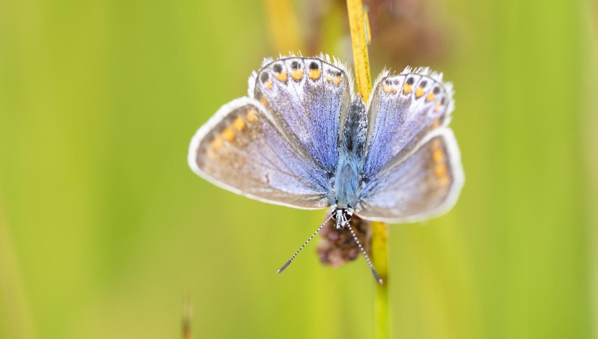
Prompt: Ignore everything else; how wide is the butterfly seen at (336, 142) (cm)?
Response: ~2.8 cm.

Prompt: I want to know how far the butterfly seen at (336, 142) is from the camera. [cm]
Response: ~9.0 cm.

